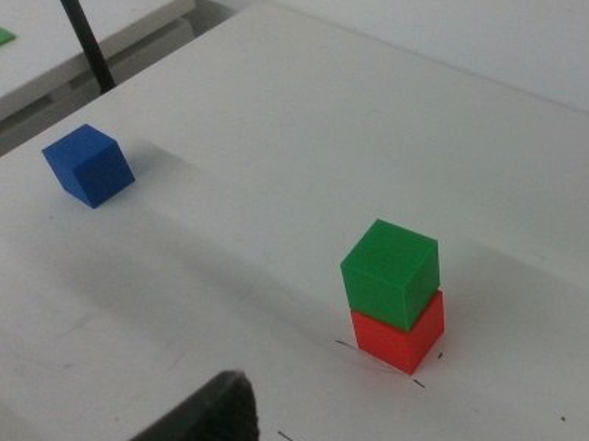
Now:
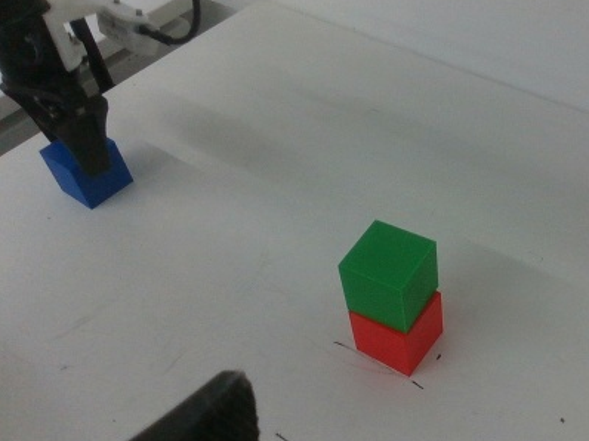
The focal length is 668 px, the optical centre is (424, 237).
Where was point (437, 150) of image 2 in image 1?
[438, 150]
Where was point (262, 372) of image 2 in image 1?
[263, 371]
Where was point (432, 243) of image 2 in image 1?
[434, 242]
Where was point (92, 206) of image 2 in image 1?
[94, 206]
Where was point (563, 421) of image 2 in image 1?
[564, 419]
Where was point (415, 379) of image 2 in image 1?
[416, 378]
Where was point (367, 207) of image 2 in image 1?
[370, 207]
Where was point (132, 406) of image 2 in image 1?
[134, 404]
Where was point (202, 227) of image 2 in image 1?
[203, 226]
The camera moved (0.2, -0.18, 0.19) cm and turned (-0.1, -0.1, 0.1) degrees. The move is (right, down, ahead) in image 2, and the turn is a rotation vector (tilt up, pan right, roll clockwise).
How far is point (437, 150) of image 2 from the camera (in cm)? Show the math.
Same point in image 1: (438, 150)
Lens distortion: small
With the camera's turn undone = (438, 150) rotated by (0.1, 0.1, -0.1) degrees = (439, 149)
Parallax in x = 439 - 437 = 2 px, too small to triangulate
Depth ≈ 68.4 cm
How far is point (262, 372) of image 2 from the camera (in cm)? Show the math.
Same point in image 1: (263, 371)
Lens distortion: small
With the camera's turn undone = (263, 371) rotated by (0.1, 0.1, -0.1) degrees = (265, 370)
Parallax in x = 265 - 262 = 3 px, too small to triangulate
Depth ≈ 51.7 cm
